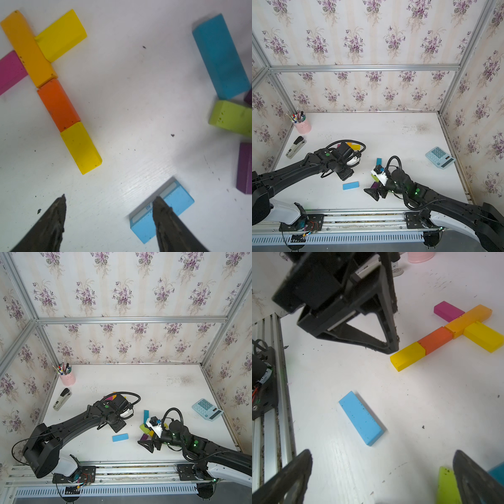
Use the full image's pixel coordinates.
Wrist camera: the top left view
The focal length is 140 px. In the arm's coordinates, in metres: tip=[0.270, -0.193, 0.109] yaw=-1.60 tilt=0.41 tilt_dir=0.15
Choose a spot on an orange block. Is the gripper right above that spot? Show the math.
Orange block: at (58, 104)
Spot straight below the gripper: (115, 158)
Offset right in the image ≈ -0.073 m
Offset up in the image ≈ 0.069 m
Image right, in the arm's axes = (cos(yaw), sin(yaw)) = (cos(-1.60), sin(-1.60)) = (-0.029, -1.000)
Image up, in the arm's axes = (-sin(yaw), cos(yaw)) = (1.000, -0.029)
Move = offset right * image right + offset up * image up = -0.073 * (-0.029, -1.000) + 0.069 * (1.000, -0.029) = (0.071, 0.071) m
Target = tip + move = (0.270, -0.193) + (0.071, 0.071) = (0.341, -0.122) m
Length of the move = sqrt(0.071^2 + 0.071^2) = 0.100 m
Lined up (within 0.02 m)? 0.100 >= 0.02, so no
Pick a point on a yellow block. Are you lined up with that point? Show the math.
Yellow block: at (81, 148)
Spot straight below the gripper: (115, 158)
Offset right in the image ≈ -0.044 m
Offset up in the image ≈ 0.015 m
Image right, in the arm's axes = (cos(yaw), sin(yaw)) = (cos(-1.60), sin(-1.60)) = (-0.029, -1.000)
Image up, in the arm's axes = (-sin(yaw), cos(yaw)) = (1.000, -0.029)
Move = offset right * image right + offset up * image up = -0.044 * (-0.029, -1.000) + 0.015 * (1.000, -0.029) = (0.016, 0.044) m
Target = tip + move = (0.270, -0.193) + (0.016, 0.044) = (0.286, -0.149) m
Length of the move = sqrt(0.016^2 + 0.044^2) = 0.047 m
Lined up (within 0.02 m)? 0.047 >= 0.02, so no
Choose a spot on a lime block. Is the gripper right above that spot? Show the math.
Lime block: at (241, 119)
Spot straight below the gripper: (115, 158)
Offset right in the image ≈ 0.151 m
Offset up in the image ≈ 0.050 m
Image right, in the arm's axes = (cos(yaw), sin(yaw)) = (cos(-1.60), sin(-1.60)) = (-0.029, -1.000)
Image up, in the arm's axes = (-sin(yaw), cos(yaw)) = (1.000, -0.029)
Move = offset right * image right + offset up * image up = 0.151 * (-0.029, -1.000) + 0.050 * (1.000, -0.029) = (0.046, -0.152) m
Target = tip + move = (0.270, -0.193) + (0.046, -0.152) = (0.316, -0.345) m
Length of the move = sqrt(0.046^2 + (-0.152)^2) = 0.159 m
Lined up (within 0.02 m)? 0.159 >= 0.02, so no
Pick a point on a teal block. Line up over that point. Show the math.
Teal block: at (221, 57)
Spot straight below the gripper: (115, 158)
Offset right in the image ≈ 0.126 m
Offset up in the image ≈ 0.120 m
Image right, in the arm's axes = (cos(yaw), sin(yaw)) = (cos(-1.60), sin(-1.60)) = (-0.029, -1.000)
Image up, in the arm's axes = (-sin(yaw), cos(yaw)) = (1.000, -0.029)
Move = offset right * image right + offset up * image up = 0.126 * (-0.029, -1.000) + 0.120 * (1.000, -0.029) = (0.116, -0.129) m
Target = tip + move = (0.270, -0.193) + (0.116, -0.129) = (0.386, -0.322) m
Length of the move = sqrt(0.116^2 + (-0.129)^2) = 0.173 m
Already lined up (within 0.02 m)? 0.173 >= 0.02, so no
